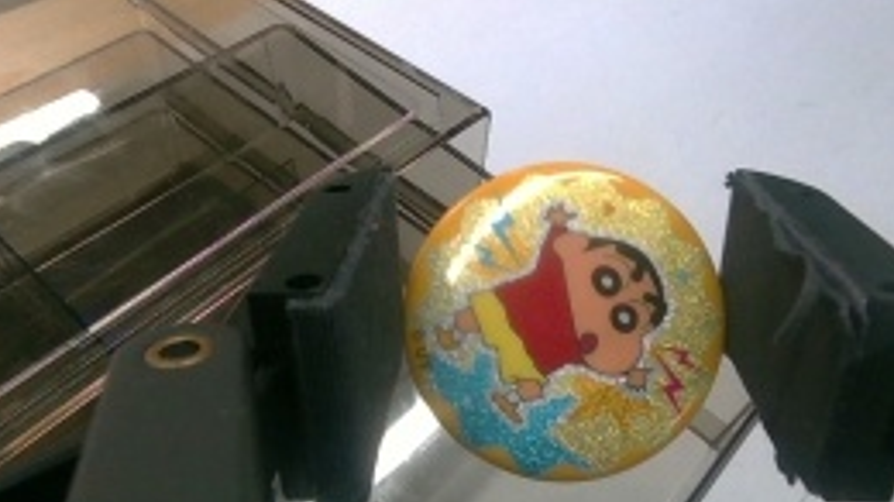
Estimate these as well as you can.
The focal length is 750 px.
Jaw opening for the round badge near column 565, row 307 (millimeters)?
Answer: About 40 millimeters.
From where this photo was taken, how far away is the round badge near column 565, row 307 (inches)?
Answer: About 3.6 inches.
